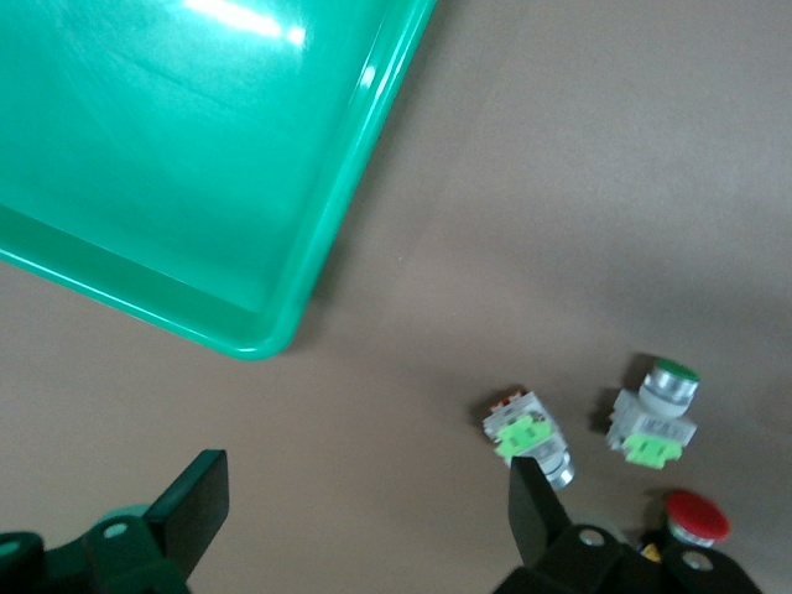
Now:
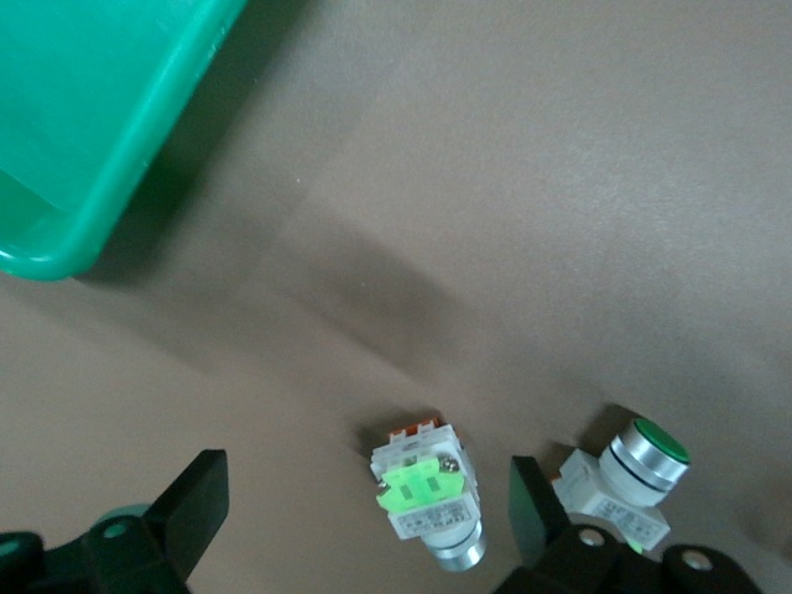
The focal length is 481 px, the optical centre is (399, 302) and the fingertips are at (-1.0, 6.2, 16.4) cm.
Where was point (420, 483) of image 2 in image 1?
[522, 434]
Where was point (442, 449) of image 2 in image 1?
[531, 408]
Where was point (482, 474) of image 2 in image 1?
[560, 420]
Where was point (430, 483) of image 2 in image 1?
[528, 432]
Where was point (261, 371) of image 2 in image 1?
[398, 384]
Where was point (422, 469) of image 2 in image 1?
[521, 424]
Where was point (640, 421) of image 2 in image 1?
[660, 361]
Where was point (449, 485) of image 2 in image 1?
[541, 431]
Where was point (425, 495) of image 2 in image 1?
[526, 441]
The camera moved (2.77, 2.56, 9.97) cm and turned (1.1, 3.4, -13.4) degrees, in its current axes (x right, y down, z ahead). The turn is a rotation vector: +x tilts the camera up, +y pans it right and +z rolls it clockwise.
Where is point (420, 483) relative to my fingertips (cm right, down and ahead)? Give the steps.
Same point in image 1: (522, 434)
Lens distortion: small
Corrected for the turn = (522, 434) rotated by (-1.1, -3.4, 13.4) degrees = (458, 464)
Parallax in x = 458 − 420 = 38 px
Pixels from centre = 458 − 399 = 59 px
Depth = (focal length × move right − pixels from centre × move ahead) / parallax = (481 × 2.77 − 59 × 9.97) / 38 = (1332.37 − 588.23) / 38 = 744.14 / 38 = 19.6 cm
Right of the camera = (x − centre x) × depth / focal length = (420 − 399) × 19.6 / 481 = 0.9 cm
Down from the camera = (y − centre y) × depth / focal length = (483 − 302) × 19.6 / 481 = 7.4 cm
From the fingertips = (right, down, depth) − fingertips = (0.9, 7.4, 19.6) − (-1.0, 6.2, 16.4) = (1.9, 1.2, 3.2) cm
Between the fingers? no
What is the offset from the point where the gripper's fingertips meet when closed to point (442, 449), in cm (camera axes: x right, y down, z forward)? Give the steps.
Same point in image 1: (531, 408)
Lens distortion: small
Corrected for the turn = (531, 408) rotated by (-1.1, -3.4, 13.4) degrees = (473, 440)
Parallax in x = 473 − 442 = 31 px
Pixels from centre = 473 − 399 = 74 px
Depth = (focal length × move right − pixels from centre × move ahead) / parallax = (481 × 2.77 − 74 × 9.97) / 31 = (1332.37 − 737.78) / 31 = 594.59 / 31 = 19.2 cm
Right of the camera = (x − centre x) × depth / focal length = (442 − 399) × 19.2 / 481 = 1.7 cm
Down from the camera = (y − centre y) × depth / focal length = (449 − 302) × 19.2 / 481 = 5.9 cm
From the fingertips = (right, down, depth) − fingertips = (1.7, 5.9, 19.2) − (-1.0, 6.2, 16.4) = (2.7, -0.3, 2.8) cm
Between the fingers? no
